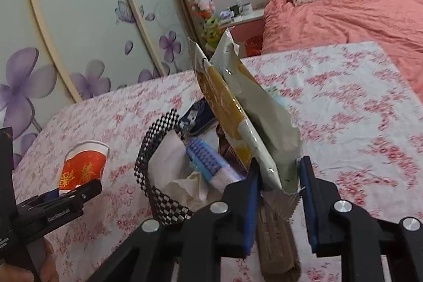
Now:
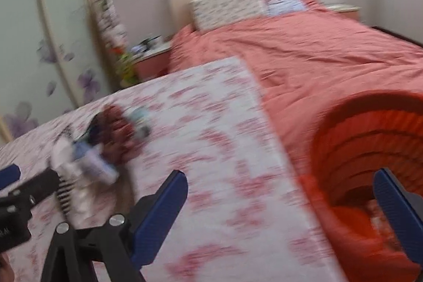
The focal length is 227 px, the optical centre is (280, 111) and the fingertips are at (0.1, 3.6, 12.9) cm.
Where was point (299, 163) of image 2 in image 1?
out of view
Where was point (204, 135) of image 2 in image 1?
[375, 148]
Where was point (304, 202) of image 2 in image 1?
out of view
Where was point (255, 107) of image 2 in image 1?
out of view
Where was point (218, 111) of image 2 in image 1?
[382, 115]
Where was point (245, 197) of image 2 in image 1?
out of view
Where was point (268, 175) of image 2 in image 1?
out of view
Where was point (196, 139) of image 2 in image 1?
[365, 151]
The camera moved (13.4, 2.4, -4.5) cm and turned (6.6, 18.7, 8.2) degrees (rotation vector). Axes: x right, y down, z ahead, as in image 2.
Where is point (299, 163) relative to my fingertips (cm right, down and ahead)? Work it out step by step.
Match in image 1: out of view, so can't triangulate
Depth by eye ~ 24.4 cm
Right of the camera = (x - centre x) * depth / focal length = (299 - 280) * 24.4 / 227 = 2.0 cm
Down from the camera = (y - centre y) * depth / focal length = (163 - 111) * 24.4 / 227 = 5.6 cm
From the fingertips = (right, down, depth) - fingertips = (2.0, 5.6, 24.4) - (0.1, 3.6, 12.9) = (1.9, 2.0, 11.5) cm
If I closed now, would that point be between the fingertips? no
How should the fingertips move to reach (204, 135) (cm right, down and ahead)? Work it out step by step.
Match in image 1: (375, 148)
Lens distortion: too large to triangulate
Depth by eye ~ 28.9 cm
Right of the camera ~ -10.1 cm
Down from the camera ~ 3.3 cm
From the fingertips = (right, down, depth) - fingertips = (-10.1, 3.3, 28.9) - (0.1, 3.6, 12.9) = (-10.2, -0.3, 16.0) cm
If I closed now, would that point be between the fingertips? no
